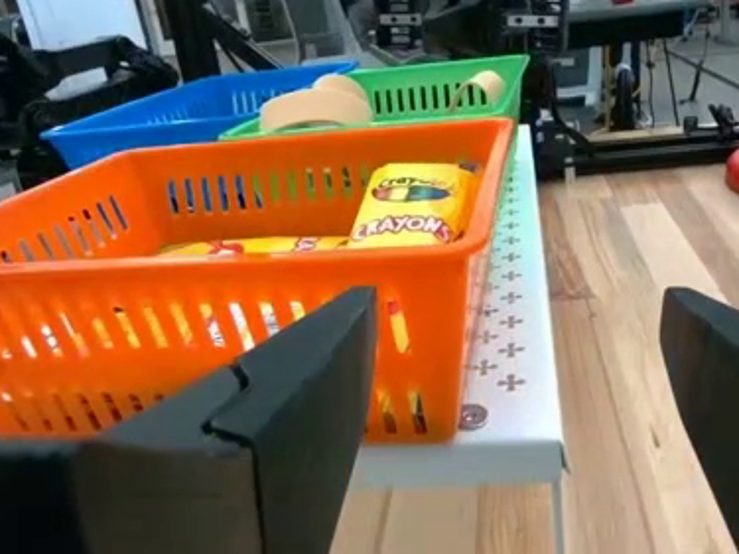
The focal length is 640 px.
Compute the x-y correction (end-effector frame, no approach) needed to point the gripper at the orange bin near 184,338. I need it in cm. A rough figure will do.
7 left, then 3 down
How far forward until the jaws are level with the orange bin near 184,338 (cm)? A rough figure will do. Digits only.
3
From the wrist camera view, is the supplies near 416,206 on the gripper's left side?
Yes
